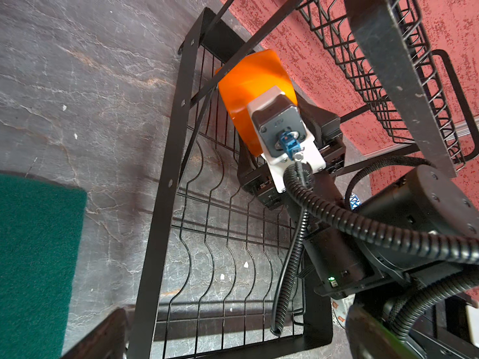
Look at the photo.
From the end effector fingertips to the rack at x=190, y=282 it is 8 in.
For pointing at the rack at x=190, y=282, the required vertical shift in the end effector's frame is down.
